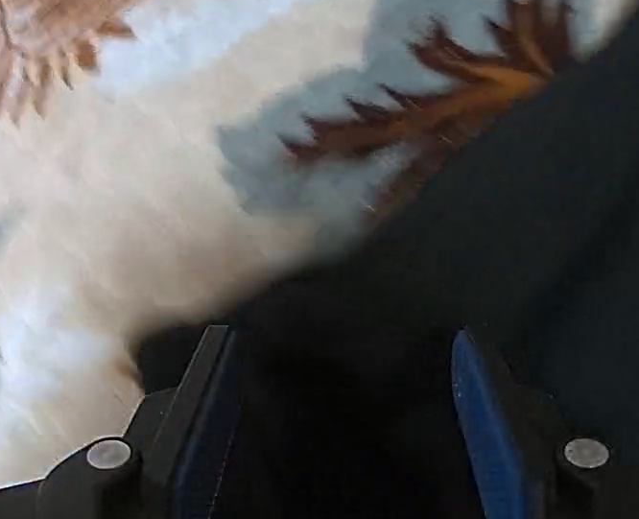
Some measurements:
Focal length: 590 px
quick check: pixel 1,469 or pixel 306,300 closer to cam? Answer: pixel 306,300
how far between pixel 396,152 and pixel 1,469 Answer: 0.193 meters
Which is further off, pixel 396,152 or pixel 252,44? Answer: pixel 252,44
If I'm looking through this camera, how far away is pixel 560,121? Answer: 0.153 meters
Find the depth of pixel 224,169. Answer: 0.207 meters
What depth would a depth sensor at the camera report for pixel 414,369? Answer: 0.148 meters
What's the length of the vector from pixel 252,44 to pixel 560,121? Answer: 0.124 meters
